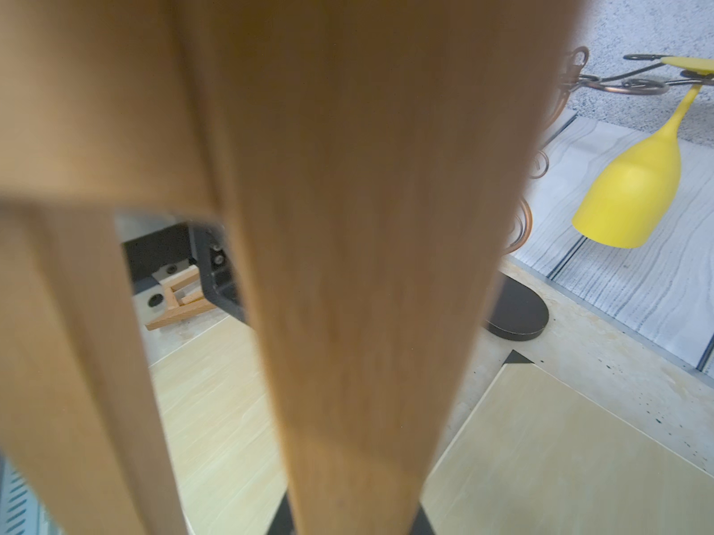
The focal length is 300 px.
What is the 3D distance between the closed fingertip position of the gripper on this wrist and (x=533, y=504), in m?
0.346

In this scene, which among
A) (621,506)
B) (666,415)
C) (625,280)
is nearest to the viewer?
(621,506)

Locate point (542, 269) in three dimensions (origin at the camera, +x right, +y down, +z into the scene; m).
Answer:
(0.363, 0.006, 0.594)

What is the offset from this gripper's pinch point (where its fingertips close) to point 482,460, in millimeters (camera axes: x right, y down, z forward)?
(150, 158, 254)

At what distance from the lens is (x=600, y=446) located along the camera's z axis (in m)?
0.352

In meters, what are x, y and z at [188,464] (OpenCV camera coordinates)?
(-0.206, 0.224, 0.348)

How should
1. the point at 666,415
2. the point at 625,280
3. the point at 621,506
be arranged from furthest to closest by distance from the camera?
1. the point at 625,280
2. the point at 666,415
3. the point at 621,506

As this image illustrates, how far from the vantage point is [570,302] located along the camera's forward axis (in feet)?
1.676

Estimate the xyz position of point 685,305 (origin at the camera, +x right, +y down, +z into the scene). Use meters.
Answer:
(0.470, 0.051, 0.434)

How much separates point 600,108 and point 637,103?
0.143ft

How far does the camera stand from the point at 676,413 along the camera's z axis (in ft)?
1.244

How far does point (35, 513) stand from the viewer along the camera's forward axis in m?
0.315

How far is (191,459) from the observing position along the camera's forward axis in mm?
352

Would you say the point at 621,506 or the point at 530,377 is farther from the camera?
the point at 530,377

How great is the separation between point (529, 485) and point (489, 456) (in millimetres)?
45

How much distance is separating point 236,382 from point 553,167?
61.8 centimetres

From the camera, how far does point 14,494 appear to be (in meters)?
0.330

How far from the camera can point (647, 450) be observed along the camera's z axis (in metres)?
0.348

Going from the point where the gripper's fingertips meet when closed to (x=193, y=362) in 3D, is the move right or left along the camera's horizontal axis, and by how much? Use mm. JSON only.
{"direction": "left", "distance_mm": 251}

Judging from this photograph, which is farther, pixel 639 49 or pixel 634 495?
pixel 639 49

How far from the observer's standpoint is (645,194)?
1.062 ft

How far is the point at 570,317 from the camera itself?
19.25 inches

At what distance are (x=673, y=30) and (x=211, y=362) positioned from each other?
72.8cm

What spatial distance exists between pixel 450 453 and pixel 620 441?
20.6 cm

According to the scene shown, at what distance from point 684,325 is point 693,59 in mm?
327

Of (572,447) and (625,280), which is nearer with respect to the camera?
(572,447)

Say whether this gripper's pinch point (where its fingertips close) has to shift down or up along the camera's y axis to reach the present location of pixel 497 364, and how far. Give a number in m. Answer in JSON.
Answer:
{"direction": "down", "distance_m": 0.077}
